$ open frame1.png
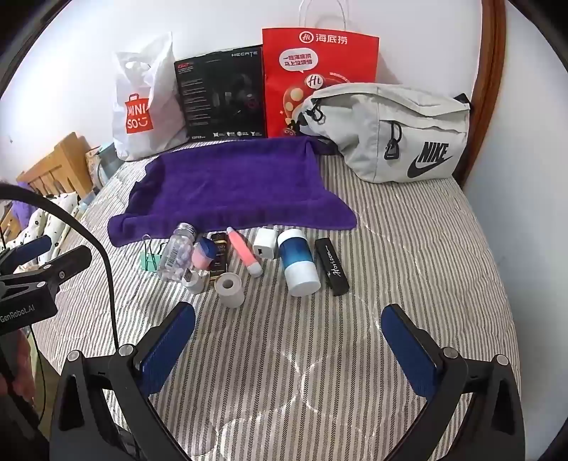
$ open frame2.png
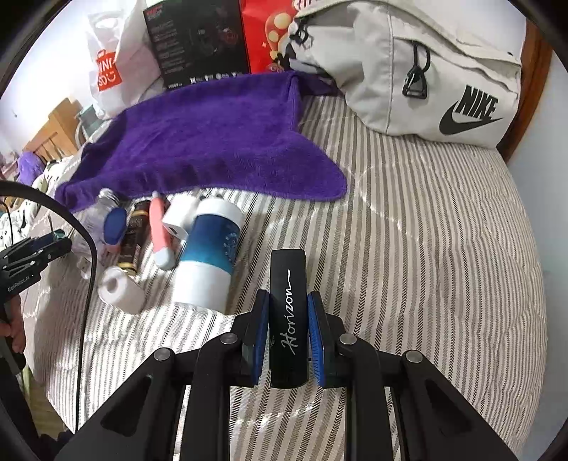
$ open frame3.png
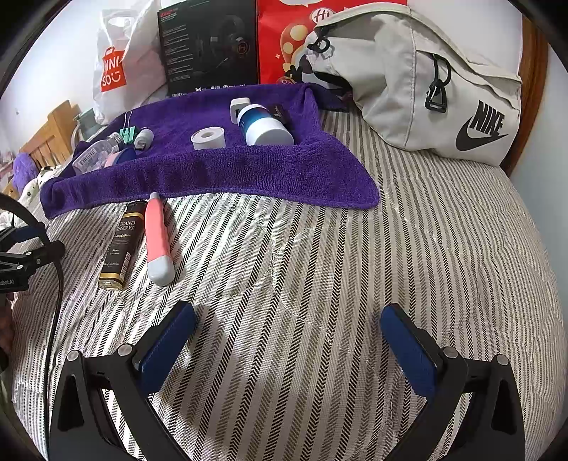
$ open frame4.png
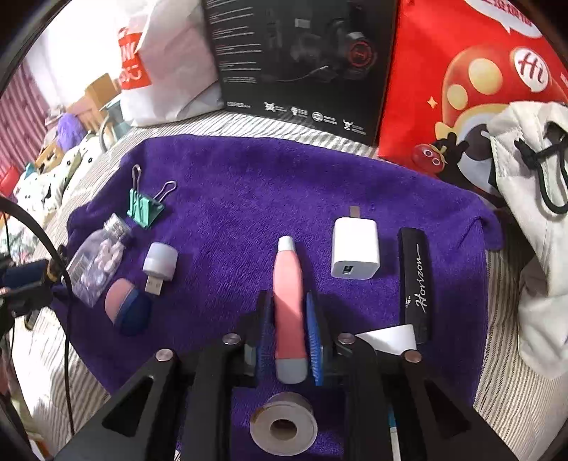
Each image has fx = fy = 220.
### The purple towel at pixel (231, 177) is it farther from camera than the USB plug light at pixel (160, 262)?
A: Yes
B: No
A

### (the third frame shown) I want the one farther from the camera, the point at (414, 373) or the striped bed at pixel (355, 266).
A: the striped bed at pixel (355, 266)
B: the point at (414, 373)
A

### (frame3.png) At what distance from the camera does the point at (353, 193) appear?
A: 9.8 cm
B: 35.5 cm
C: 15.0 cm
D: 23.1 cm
C

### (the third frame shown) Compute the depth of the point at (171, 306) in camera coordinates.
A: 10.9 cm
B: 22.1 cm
A

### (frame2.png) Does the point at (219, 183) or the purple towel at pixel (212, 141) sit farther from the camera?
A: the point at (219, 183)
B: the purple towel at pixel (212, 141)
B

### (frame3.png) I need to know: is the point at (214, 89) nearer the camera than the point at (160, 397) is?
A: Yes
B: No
B

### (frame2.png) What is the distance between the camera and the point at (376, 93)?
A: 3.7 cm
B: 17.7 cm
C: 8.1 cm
B

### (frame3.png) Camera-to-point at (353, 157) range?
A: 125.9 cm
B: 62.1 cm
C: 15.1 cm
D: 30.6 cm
C

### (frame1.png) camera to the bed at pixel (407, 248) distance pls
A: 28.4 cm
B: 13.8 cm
A

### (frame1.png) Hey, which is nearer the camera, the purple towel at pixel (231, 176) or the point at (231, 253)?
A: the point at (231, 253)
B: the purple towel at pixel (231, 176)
A

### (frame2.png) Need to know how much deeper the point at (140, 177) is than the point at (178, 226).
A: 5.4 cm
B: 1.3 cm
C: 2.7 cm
C

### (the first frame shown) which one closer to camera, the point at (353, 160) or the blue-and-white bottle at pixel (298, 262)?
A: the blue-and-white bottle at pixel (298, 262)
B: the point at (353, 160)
A

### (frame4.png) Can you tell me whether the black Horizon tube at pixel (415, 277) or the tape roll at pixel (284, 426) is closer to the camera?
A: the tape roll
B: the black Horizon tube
A

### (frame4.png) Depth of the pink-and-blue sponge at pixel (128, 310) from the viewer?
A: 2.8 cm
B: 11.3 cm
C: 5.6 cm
B

